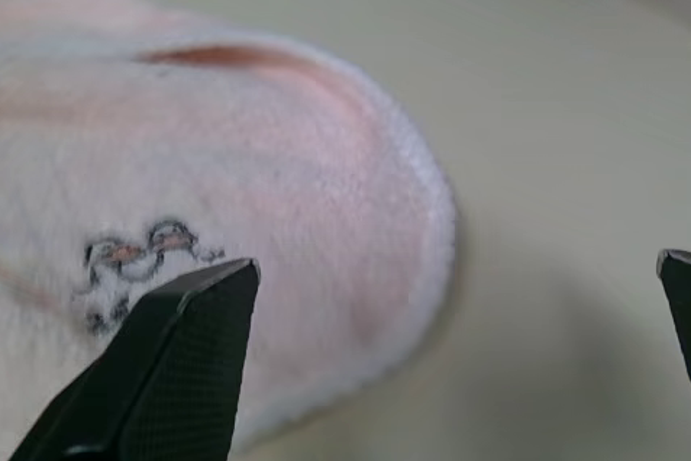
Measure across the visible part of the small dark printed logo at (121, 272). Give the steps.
Real size ≈ 3.5 cm
Opposite edges: (78, 302), (188, 227)
Apparent size = √((188 − 78)² + (302 − 227)²) = 133 px
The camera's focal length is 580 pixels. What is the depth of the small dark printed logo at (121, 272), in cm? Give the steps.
Depth = focal length × real size ÷ apparent size = 580 × 3.5 ÷ 133 = 15.3 cm
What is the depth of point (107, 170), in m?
0.18
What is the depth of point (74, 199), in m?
0.17
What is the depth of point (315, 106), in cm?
21.8
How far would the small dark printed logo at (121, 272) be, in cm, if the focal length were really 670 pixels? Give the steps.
Depth = focal length × real size ÷ apparent size = 670 × 3.5 ÷ 133 = 17.6 cm
